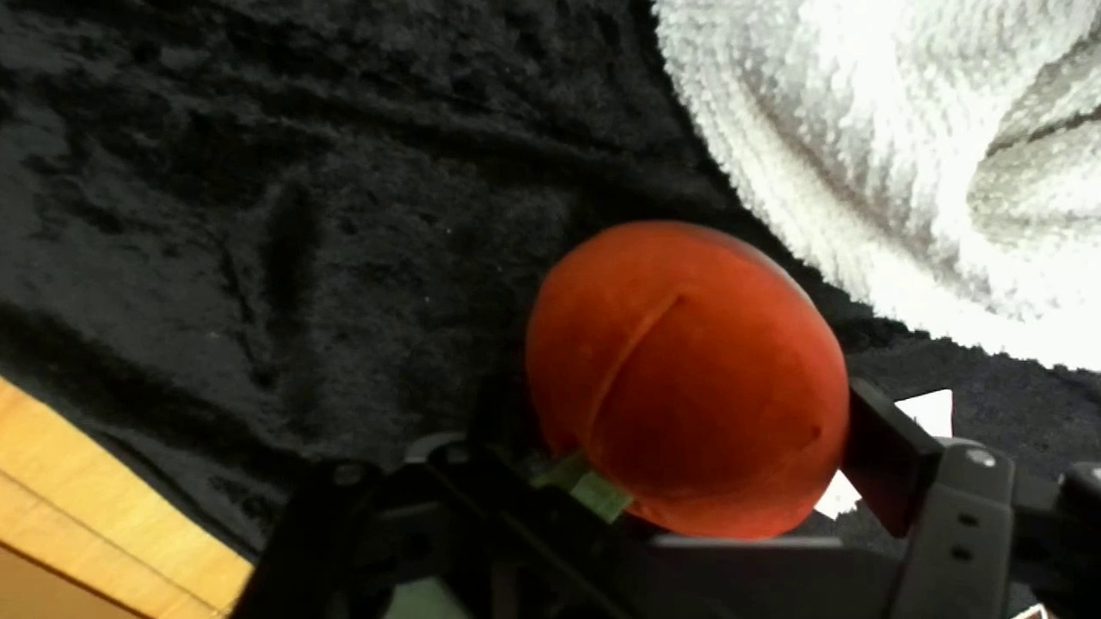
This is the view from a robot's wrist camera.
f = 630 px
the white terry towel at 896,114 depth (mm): 117
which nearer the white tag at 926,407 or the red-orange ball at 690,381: red-orange ball
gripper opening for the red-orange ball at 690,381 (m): 0.077
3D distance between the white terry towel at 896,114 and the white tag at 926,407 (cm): 12.4
